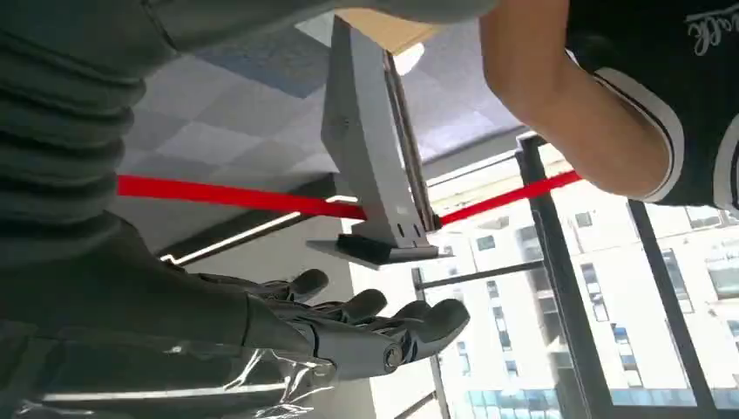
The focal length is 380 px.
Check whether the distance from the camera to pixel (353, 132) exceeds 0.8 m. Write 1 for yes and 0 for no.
1
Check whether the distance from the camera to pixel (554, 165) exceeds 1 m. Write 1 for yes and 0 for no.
1
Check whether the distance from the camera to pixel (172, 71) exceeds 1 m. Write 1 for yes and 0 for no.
1
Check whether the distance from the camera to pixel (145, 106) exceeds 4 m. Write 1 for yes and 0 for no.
0
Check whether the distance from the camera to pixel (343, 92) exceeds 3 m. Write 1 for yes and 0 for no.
0
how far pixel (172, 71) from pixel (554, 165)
301.9 cm
